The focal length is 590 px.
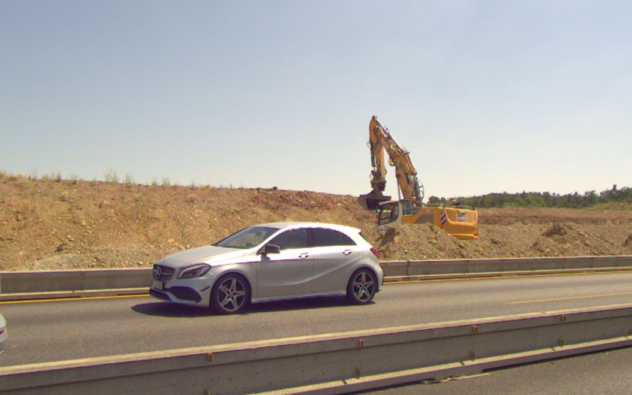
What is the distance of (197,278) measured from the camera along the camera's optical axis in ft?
32.0

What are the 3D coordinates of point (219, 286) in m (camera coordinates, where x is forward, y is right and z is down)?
(9.43, -1.56, 1.38)

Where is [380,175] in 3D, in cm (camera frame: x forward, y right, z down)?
(3531, 372, -121)

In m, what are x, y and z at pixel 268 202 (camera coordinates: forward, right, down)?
(46.95, -3.83, 0.38)

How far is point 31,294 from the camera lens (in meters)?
4.51

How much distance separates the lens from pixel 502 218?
207 ft

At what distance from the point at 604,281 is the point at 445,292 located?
5615 mm

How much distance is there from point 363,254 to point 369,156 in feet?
83.7

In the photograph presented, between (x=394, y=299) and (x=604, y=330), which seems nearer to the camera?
(x=604, y=330)

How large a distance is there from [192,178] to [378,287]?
119 ft

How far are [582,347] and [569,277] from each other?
9831 mm

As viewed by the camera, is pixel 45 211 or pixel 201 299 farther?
pixel 45 211

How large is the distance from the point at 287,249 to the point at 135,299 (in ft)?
9.31

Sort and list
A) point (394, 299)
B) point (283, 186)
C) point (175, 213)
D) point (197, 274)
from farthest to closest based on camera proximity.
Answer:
point (283, 186) > point (175, 213) > point (394, 299) > point (197, 274)

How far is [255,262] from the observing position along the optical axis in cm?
950

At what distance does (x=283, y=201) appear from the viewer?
47943 millimetres

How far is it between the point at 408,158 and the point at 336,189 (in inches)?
777

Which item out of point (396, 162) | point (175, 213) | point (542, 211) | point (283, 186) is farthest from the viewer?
point (542, 211)

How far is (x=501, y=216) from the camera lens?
208 ft

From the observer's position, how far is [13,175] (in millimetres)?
37620

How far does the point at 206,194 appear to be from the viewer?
44.8 metres

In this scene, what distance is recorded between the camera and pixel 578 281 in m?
15.2

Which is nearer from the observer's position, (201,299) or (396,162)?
(201,299)
